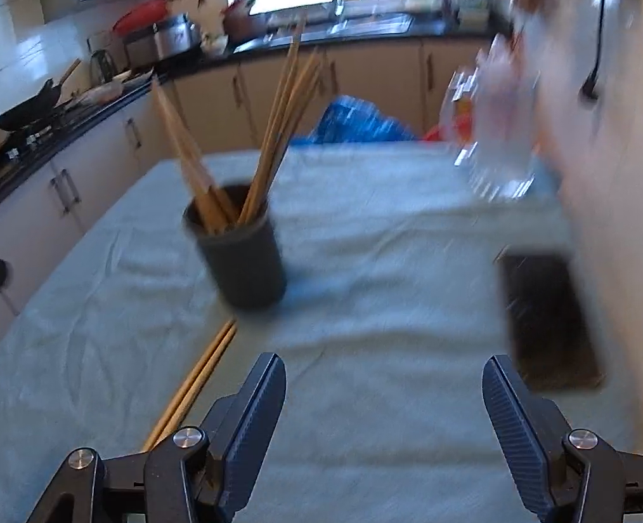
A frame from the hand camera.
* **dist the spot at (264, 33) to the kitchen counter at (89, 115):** 996 millimetres
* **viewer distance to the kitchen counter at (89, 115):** 1178 millimetres
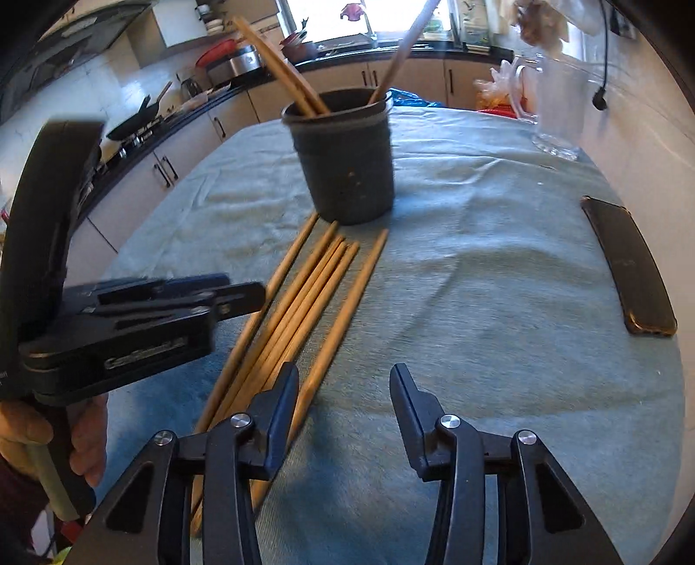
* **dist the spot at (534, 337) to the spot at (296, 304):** 159 millimetres
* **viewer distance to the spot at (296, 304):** 179 millimetres
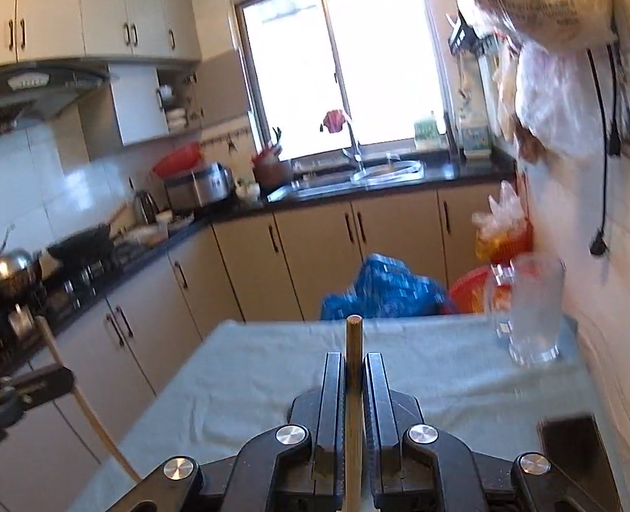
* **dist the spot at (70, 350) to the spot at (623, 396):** 1451 millimetres
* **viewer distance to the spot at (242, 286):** 1882 millimetres
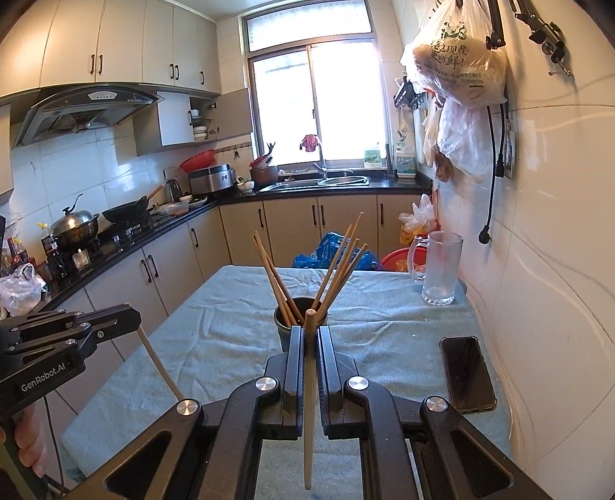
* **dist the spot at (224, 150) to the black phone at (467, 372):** 2356 millimetres
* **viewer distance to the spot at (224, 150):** 2119 millimetres
